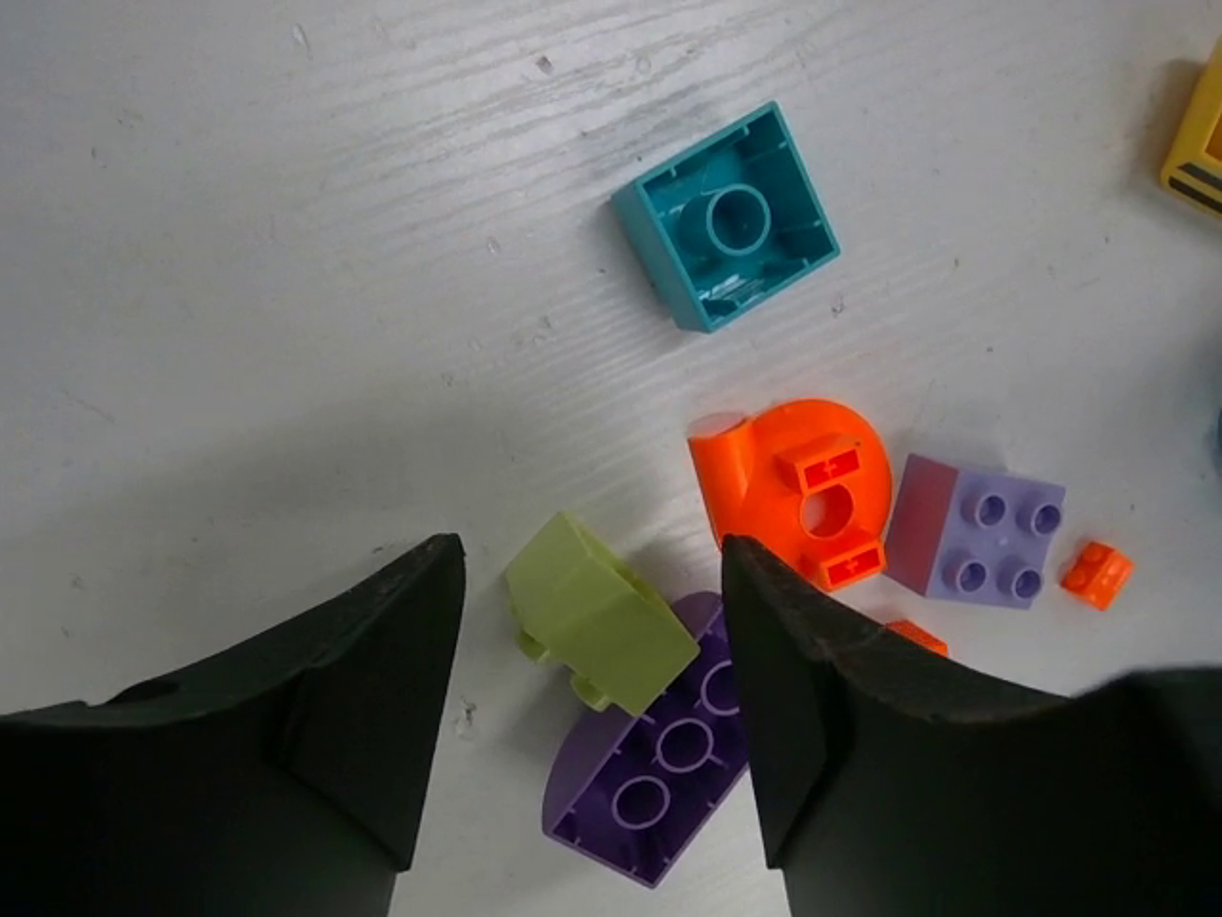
Question: Which side of the purple brick at pixel (969, 535) is the inner side, facing the lime-green brick at pixel (592, 619), in the image, left or right?
Answer: Left

Question: Would the purple brick at pixel (969, 535) survive a crop that discards the right half of the image?
Answer: No

